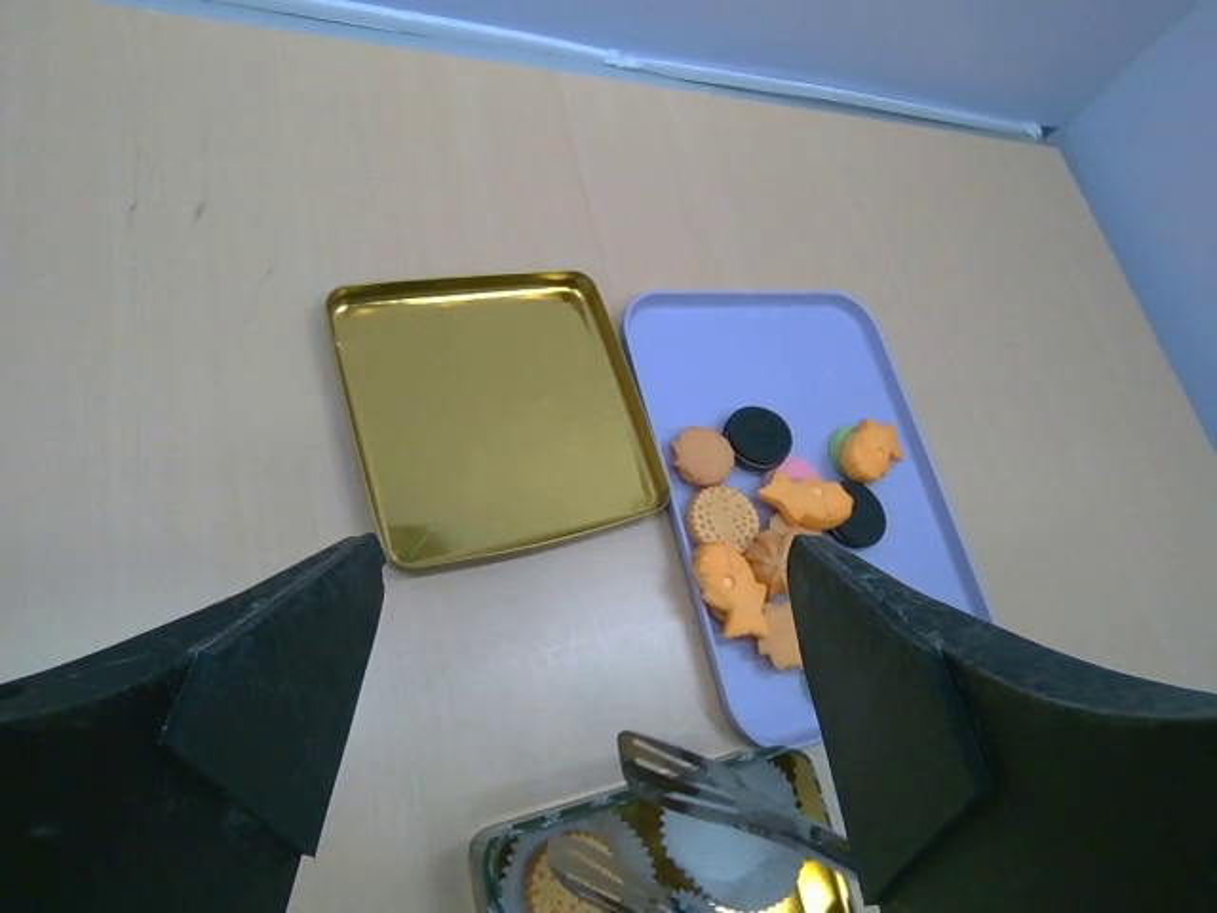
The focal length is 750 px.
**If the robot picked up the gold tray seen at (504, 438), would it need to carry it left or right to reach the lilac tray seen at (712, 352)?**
right

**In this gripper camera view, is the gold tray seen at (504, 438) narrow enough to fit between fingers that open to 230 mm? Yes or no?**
yes

